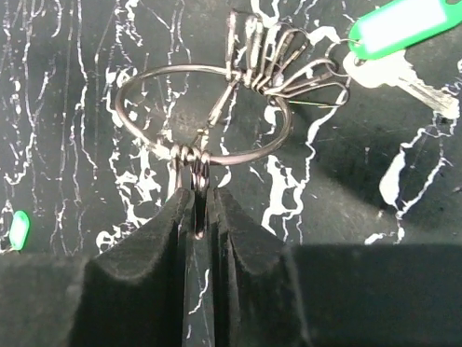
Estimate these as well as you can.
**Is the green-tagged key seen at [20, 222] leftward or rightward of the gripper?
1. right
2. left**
2

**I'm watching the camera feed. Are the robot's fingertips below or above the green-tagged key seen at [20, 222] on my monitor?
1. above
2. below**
1

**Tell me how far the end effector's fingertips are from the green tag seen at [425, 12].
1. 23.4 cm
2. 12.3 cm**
2

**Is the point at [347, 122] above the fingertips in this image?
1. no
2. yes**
2

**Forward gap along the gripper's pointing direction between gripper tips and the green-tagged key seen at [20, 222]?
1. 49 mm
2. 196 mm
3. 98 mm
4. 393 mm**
3

